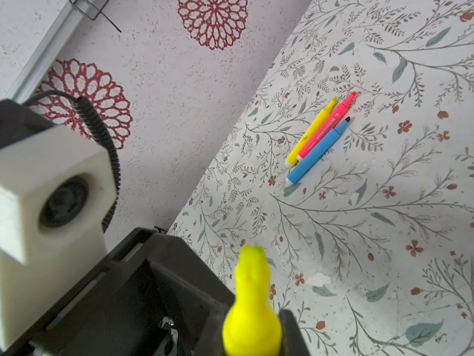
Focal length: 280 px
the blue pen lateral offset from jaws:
115 millimeters right
